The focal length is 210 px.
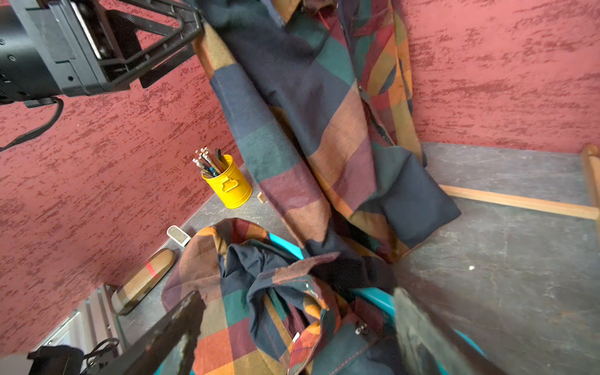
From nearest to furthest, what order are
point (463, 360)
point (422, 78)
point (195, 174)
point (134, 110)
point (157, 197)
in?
point (463, 360)
point (422, 78)
point (134, 110)
point (157, 197)
point (195, 174)

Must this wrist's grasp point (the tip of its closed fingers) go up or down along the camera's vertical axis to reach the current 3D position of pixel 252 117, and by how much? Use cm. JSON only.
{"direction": "up", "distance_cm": 10.7}

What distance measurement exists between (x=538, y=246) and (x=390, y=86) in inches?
13.05

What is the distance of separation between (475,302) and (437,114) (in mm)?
365

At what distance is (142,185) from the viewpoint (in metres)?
0.606

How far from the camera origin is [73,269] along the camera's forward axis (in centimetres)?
53.5

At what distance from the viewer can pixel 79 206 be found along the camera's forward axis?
517mm

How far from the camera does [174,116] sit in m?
0.631

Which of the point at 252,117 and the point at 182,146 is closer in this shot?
the point at 252,117

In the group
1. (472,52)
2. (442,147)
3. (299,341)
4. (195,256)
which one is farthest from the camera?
(442,147)

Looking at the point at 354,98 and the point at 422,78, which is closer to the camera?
the point at 354,98

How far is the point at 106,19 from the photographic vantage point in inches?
5.47

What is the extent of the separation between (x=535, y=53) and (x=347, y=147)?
1.175 ft

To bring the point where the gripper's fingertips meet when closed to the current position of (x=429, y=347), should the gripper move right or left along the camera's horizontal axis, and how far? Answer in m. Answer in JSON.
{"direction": "right", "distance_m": 0.044}

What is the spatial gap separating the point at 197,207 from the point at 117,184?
23.7 centimetres

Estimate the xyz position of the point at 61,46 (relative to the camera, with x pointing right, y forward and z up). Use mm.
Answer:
(-152, 136, 83)

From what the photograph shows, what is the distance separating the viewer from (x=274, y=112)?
0.221m

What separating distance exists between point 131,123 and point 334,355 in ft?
2.198

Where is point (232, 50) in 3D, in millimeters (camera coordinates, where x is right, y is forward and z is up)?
(-58, 192, 113)

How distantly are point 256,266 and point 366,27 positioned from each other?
0.376m

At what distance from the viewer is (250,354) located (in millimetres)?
191

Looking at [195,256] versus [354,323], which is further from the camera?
[195,256]

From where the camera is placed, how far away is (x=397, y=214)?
337 mm

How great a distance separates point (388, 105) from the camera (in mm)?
415

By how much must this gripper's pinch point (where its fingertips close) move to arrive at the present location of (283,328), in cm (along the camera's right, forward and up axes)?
(-1.3, 10.0, -7.5)

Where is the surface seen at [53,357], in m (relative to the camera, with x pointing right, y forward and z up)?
(-0.354, 0.307, -0.237)

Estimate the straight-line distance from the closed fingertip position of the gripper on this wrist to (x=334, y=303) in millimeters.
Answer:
110
